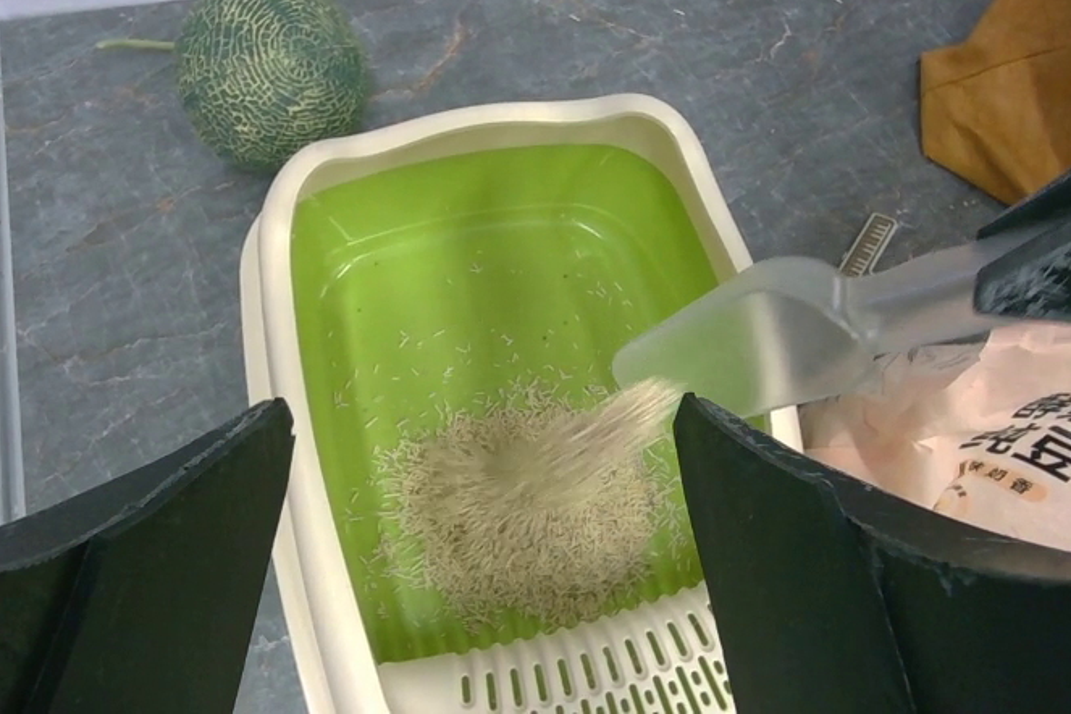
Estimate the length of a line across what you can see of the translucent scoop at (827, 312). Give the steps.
Real size ≈ 4.9 cm
Edge pixels: (814, 259), (846, 389)
Size in pixels = √((846 − 814)² + (389 − 259)²) = 134 px
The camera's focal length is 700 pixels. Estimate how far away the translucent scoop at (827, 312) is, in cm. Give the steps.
Depth = focal length × real size ÷ size in pixels = 700 × 4.9 ÷ 134 = 25.6 cm
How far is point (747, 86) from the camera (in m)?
0.568
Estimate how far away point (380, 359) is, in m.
0.463
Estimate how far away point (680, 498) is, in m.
0.452
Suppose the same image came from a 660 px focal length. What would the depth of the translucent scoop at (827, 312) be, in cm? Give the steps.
Depth = focal length × real size ÷ size in pixels = 660 × 4.9 ÷ 134 = 24.1 cm
